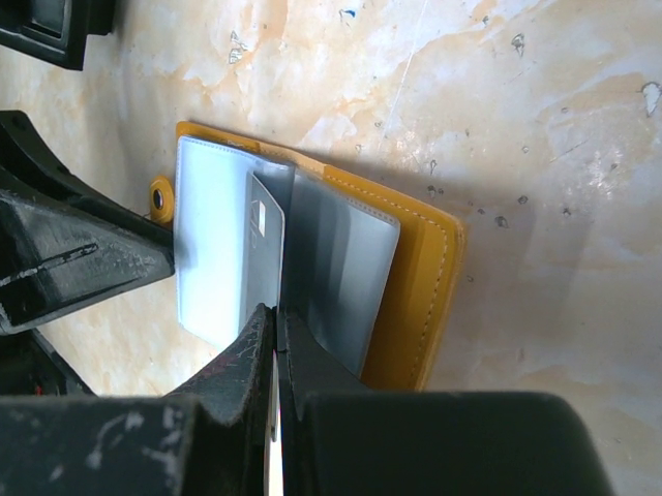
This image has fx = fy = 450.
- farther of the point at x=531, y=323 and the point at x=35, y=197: The point at x=35, y=197.
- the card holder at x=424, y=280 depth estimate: 0.13 metres.
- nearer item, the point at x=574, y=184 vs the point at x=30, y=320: The point at x=574, y=184.
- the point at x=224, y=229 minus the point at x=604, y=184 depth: 0.08 metres.
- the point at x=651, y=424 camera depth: 0.11 metres.
